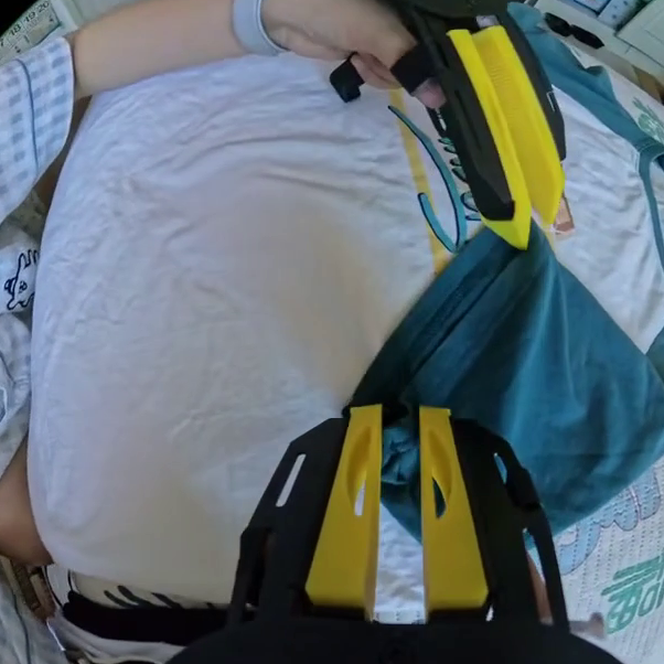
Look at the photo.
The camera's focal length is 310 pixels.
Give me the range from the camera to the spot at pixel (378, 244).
Roughly 205 millimeters from the viewpoint.
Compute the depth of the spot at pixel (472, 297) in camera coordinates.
The spot at pixel (472, 297) sits about 186 millimeters away.
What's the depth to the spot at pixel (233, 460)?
Approximately 187 millimeters.
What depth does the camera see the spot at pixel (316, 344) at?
About 196 millimeters from the camera.
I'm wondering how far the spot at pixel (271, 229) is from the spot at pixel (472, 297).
Approximately 140 millimeters.
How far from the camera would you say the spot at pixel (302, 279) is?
205 millimeters, roughly.
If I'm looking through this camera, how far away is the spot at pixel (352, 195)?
That's 214 millimeters.
